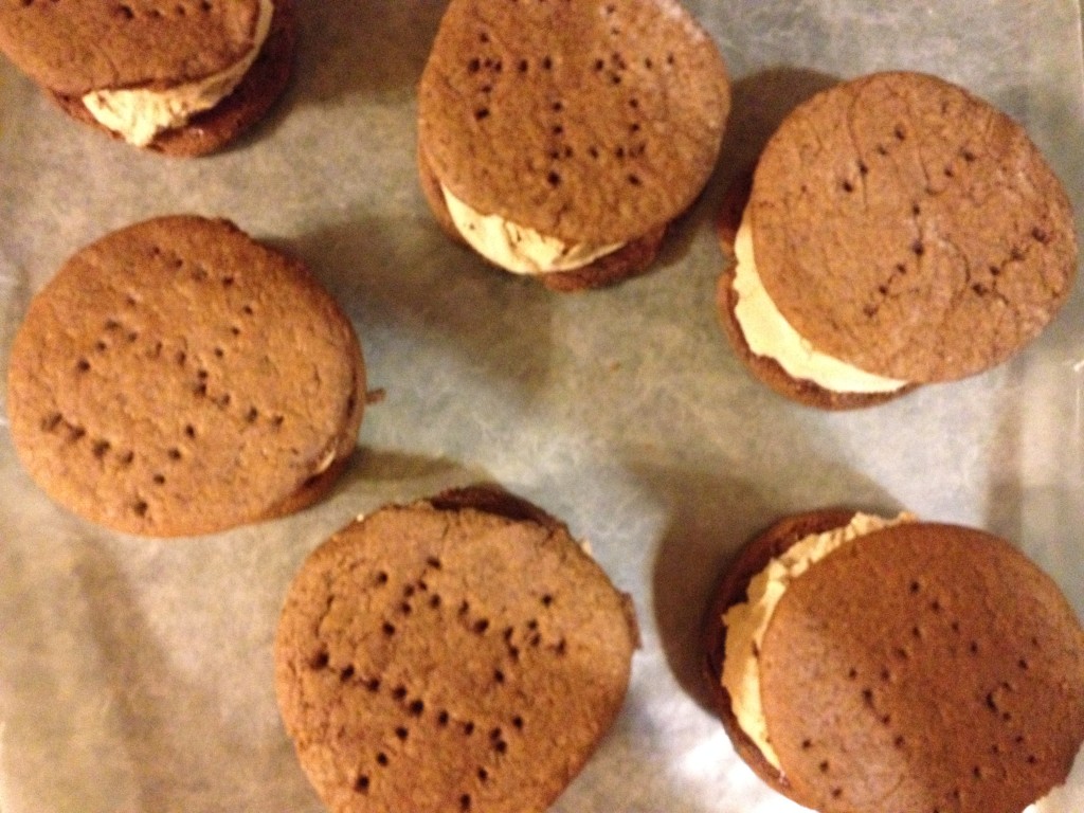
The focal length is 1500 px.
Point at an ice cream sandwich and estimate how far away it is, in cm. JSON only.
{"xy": [183, 381], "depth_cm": 31.2}
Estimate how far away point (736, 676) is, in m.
0.332
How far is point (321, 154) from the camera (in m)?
0.351
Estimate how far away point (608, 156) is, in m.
0.316
